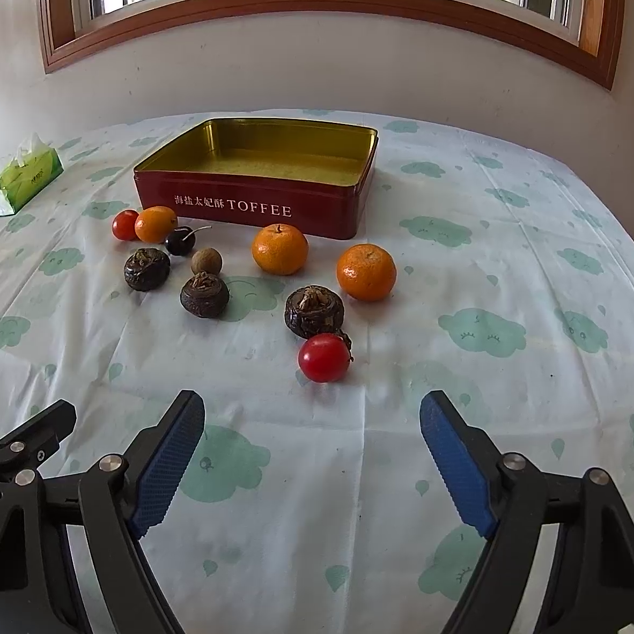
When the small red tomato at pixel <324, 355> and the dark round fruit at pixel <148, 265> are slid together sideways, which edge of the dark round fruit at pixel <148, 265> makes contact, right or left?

Right.

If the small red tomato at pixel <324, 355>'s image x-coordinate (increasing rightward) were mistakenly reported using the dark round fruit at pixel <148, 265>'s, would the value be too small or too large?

Too small.

